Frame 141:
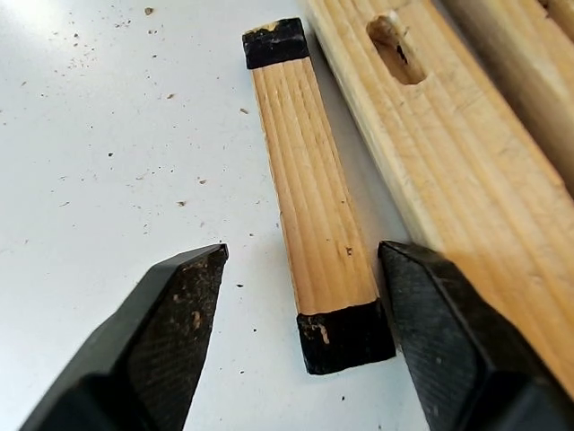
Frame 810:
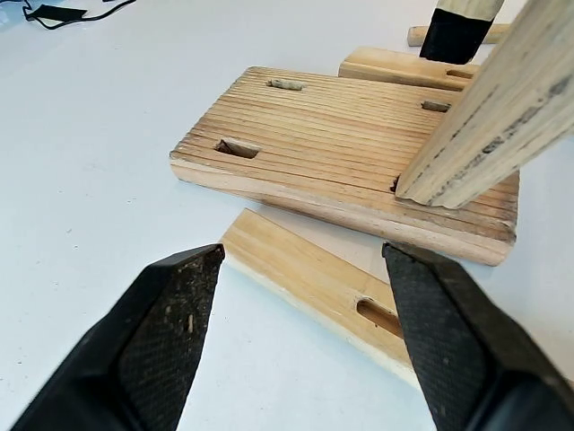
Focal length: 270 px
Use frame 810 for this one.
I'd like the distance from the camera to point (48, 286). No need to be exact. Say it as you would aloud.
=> one hundred ninety-five millimetres
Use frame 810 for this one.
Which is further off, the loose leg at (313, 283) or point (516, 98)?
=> the loose leg at (313, 283)
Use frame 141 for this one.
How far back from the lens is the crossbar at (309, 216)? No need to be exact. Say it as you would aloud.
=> one hundred three millimetres
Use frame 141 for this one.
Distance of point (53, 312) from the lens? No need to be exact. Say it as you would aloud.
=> one hundred fifteen millimetres
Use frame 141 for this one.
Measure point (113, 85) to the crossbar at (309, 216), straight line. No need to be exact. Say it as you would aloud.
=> one hundred thirty-seven millimetres
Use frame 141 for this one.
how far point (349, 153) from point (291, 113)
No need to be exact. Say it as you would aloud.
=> thirty millimetres
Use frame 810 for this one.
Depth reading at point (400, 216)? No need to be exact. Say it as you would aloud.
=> one hundred sixty-one millimetres
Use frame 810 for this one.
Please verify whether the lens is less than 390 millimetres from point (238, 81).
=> yep
